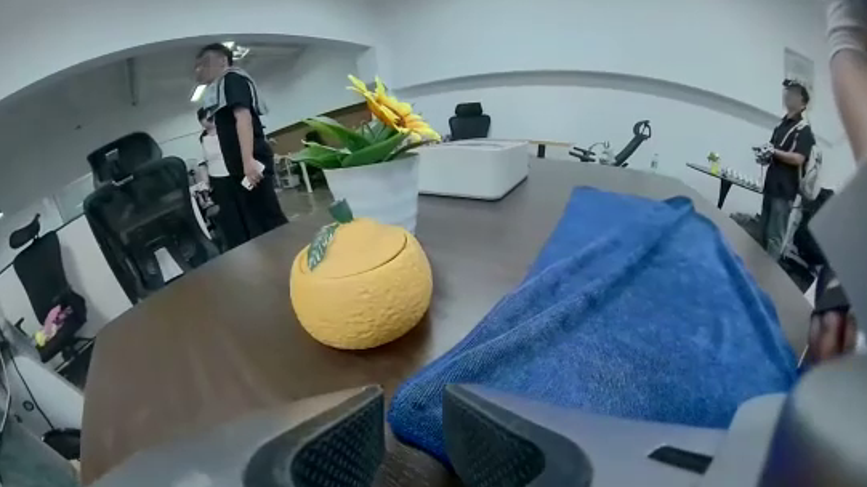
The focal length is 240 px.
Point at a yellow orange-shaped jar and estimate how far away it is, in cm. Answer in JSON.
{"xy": [361, 284], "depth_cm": 12.5}
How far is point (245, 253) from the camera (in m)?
0.322
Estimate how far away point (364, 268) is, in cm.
12.8
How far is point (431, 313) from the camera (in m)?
0.178
